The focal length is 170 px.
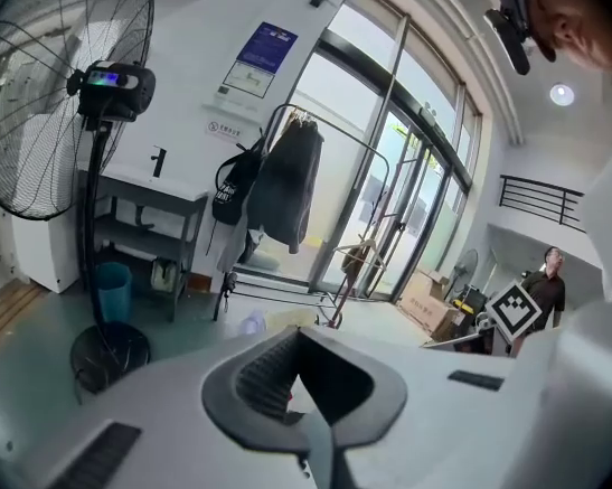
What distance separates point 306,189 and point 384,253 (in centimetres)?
170.7

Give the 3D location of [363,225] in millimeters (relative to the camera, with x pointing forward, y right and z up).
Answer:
(1929, 667, 222)

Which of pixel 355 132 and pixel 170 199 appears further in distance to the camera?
pixel 355 132

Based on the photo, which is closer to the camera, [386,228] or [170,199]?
[170,199]

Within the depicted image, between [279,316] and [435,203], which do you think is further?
[435,203]

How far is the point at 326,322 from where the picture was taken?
1480mm

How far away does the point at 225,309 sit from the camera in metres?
1.11

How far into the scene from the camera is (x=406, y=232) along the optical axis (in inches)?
88.30

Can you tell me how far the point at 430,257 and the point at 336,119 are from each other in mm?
2720

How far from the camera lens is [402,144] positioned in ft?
5.82

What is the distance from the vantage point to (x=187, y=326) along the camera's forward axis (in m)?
0.83

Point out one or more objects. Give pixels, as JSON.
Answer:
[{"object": "pedestal fan", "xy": [53, 84]}]

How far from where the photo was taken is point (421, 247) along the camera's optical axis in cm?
239.6

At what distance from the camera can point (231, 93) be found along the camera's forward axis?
0.82m

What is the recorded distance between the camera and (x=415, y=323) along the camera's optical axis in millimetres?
2127

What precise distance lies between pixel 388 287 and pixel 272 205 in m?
2.40

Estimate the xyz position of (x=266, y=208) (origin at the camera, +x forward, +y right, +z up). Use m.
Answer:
(0.833, -0.198, 0.183)

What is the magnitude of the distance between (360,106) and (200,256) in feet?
6.92
